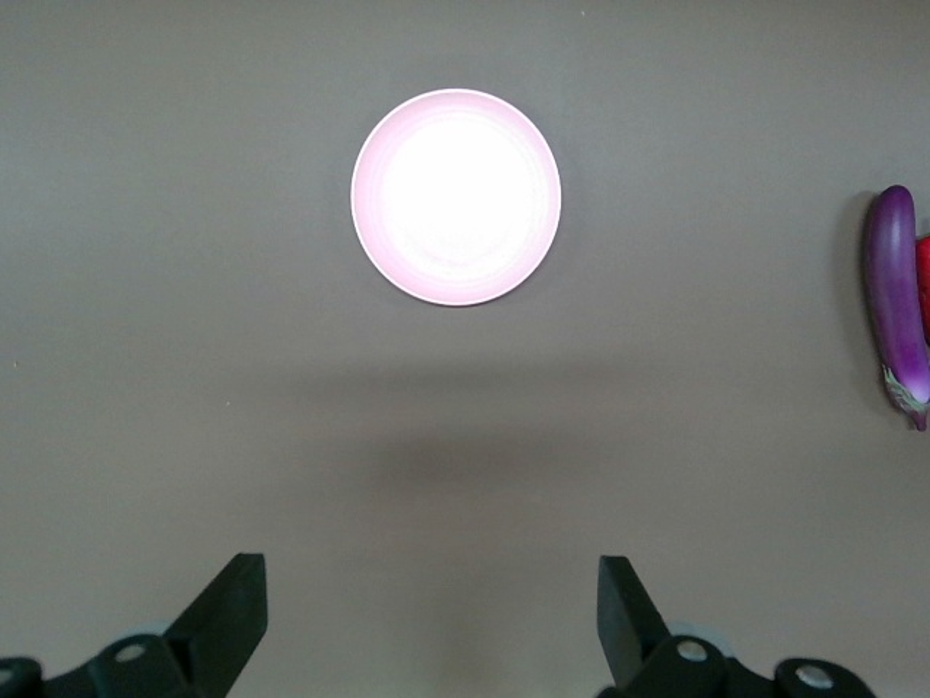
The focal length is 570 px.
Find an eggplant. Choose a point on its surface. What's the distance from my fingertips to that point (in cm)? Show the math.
Where the fingertips would meet: at (434, 568), depth ≈ 16.4 cm
Eggplant: at (897, 304), depth ≈ 53.5 cm
Forward = object depth − fingertip depth = 53.5 − 16.4 = 37.1 cm
Right of the fingertips ≈ 42.0 cm
Down from the fingertips ≈ -11.1 cm
Total distance = √(forward² + right² + down²) = √(37.1² + 42.0² + (-11.1)²) = 57.1 cm
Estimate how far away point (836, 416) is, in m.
0.59
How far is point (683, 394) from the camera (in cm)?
58.4
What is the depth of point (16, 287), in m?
0.57
